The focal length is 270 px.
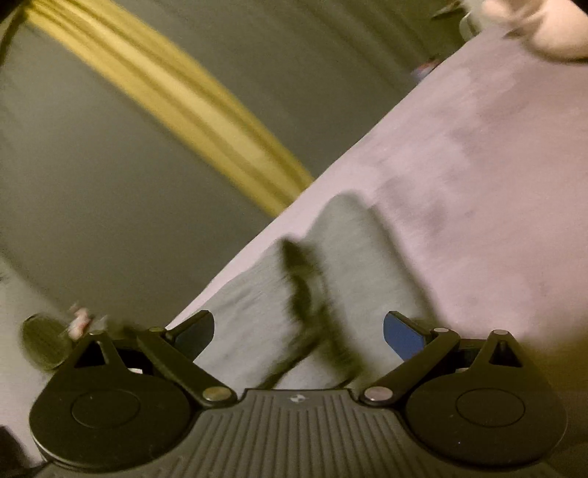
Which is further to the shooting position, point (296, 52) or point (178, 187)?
point (178, 187)

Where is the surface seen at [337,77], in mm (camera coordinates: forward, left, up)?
(975, -155, 727)

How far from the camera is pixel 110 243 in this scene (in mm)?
1211

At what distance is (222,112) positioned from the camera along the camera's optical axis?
1006mm

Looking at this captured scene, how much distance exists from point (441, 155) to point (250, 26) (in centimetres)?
106.6

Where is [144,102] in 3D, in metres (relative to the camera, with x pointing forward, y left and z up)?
(0.924, 0.679, 0.649)

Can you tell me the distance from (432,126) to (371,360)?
1.056 feet

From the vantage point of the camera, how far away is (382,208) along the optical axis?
1.008 feet

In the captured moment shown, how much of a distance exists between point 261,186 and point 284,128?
274 millimetres

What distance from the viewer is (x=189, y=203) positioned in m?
1.153

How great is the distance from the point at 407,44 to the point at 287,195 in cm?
90.2

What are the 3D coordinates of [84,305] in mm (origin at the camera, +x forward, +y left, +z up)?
(1417, 1479, -372)

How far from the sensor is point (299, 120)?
3.477 feet

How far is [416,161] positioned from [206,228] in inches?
42.38

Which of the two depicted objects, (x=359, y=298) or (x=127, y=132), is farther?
(x=127, y=132)

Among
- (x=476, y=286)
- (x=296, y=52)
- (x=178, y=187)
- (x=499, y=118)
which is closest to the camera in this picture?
(x=476, y=286)

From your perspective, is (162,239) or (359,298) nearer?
(359,298)

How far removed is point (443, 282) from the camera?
0.188 meters

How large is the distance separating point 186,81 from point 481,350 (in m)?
1.256

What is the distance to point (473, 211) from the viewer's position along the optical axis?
0.657 ft

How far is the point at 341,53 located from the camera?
921mm

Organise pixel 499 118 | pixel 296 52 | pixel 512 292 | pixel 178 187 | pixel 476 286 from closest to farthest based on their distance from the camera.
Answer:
pixel 512 292
pixel 476 286
pixel 499 118
pixel 296 52
pixel 178 187

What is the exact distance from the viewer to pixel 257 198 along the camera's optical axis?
1192 mm
